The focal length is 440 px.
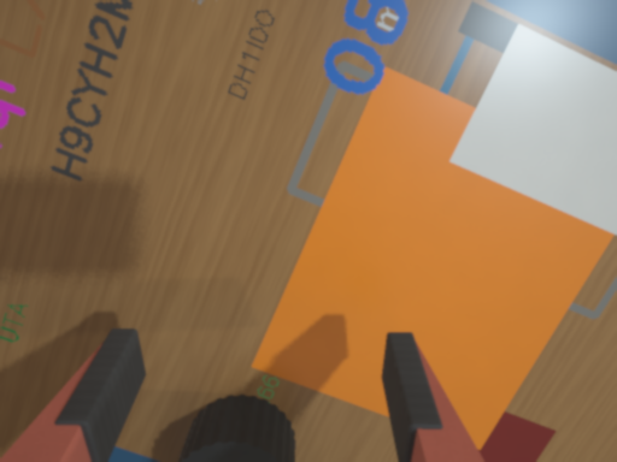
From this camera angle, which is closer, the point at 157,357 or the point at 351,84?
the point at 351,84

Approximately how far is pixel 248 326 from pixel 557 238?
0.319ft

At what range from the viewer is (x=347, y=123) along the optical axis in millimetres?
123

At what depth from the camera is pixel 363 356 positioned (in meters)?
0.142

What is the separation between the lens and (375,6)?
0.116 m

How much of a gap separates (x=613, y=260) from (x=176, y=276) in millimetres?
133

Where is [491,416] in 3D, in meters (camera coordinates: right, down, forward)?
(0.061, 0.062, 0.149)

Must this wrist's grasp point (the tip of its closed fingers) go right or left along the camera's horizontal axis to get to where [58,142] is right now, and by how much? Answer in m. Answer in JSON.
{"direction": "left", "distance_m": 0.058}

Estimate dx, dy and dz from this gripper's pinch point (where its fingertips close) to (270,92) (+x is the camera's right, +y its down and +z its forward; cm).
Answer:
(0.1, -6.9, 0.7)

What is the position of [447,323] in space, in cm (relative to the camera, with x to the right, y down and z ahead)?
(4.4, 2.9, 13.9)

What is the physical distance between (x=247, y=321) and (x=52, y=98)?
8.4 cm

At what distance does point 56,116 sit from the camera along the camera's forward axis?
0.400 feet

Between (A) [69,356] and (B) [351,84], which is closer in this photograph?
(B) [351,84]

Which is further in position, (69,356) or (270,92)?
(69,356)

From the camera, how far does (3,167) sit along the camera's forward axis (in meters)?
0.126

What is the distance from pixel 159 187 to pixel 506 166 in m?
0.099

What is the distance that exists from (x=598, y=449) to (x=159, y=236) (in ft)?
0.533

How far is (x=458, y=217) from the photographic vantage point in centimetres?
13.0

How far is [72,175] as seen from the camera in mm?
126

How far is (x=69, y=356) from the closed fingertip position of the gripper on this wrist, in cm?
7.1

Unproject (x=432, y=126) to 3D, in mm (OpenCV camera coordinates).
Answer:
(34, -29, 124)

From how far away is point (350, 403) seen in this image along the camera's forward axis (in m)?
0.147

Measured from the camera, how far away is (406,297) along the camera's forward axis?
0.450 ft

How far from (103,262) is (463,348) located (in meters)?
0.115
